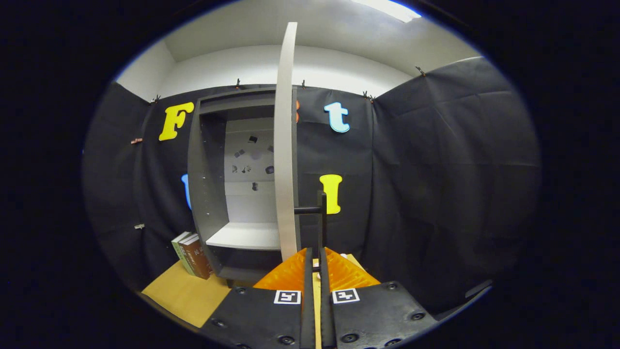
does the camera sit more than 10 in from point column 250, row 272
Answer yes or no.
Yes
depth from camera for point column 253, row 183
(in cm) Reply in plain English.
In this image, the depth of point column 253, row 183 is roughly 44.5 cm.
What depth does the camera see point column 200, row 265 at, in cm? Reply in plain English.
The z-distance from the camera to point column 200, row 265 is 32.8 cm.
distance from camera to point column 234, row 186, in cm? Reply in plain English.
The z-distance from the camera to point column 234, row 186 is 43.4 cm.
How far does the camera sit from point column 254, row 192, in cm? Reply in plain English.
Point column 254, row 192 lies at roughly 44.7 cm from the camera.
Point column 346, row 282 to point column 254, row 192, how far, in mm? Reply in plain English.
Measured point to point, point column 346, row 282 and point column 254, row 192 are 425 mm apart.
